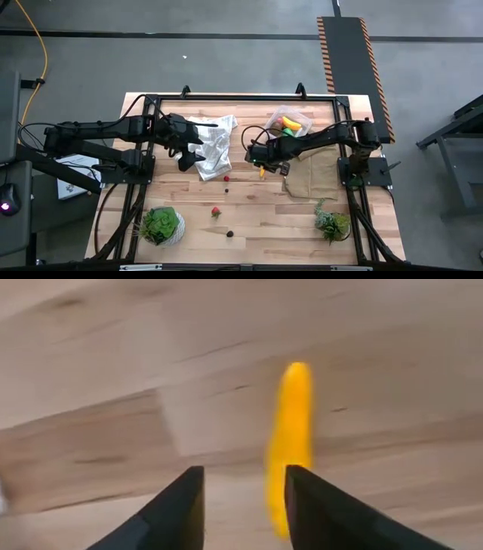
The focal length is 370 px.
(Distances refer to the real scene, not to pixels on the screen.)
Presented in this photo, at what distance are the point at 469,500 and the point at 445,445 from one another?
23mm

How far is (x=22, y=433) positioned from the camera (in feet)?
0.541

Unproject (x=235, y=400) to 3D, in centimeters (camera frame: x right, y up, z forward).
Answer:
(-0.2, 0.5, 14.2)

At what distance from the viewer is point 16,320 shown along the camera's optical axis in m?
0.147

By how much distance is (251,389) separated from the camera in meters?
0.139

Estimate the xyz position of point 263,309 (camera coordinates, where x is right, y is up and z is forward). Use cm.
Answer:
(0.7, 3.6, 13.0)

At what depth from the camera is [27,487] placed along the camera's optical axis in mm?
174

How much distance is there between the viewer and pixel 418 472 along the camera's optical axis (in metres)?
0.138

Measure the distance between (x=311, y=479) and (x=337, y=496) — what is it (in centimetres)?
1.2

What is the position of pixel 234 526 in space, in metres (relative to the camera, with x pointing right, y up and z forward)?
(-0.003, -0.048, 0.159)

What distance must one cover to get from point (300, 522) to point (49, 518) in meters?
0.141

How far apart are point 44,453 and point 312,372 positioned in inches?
4.90

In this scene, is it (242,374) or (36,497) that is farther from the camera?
(36,497)

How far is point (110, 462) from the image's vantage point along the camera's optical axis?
0.161m

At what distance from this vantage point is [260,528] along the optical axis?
0.516ft

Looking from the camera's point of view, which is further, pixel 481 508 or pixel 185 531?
pixel 481 508

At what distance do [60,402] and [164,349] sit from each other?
0.179ft

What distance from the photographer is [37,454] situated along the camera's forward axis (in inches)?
6.57

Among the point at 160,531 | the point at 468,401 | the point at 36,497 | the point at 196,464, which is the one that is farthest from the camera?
the point at 36,497

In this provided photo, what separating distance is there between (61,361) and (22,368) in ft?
0.066

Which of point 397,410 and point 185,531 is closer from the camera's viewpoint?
point 185,531

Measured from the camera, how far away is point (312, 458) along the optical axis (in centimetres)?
14.3

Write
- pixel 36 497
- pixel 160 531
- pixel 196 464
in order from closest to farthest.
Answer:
pixel 160 531 → pixel 196 464 → pixel 36 497
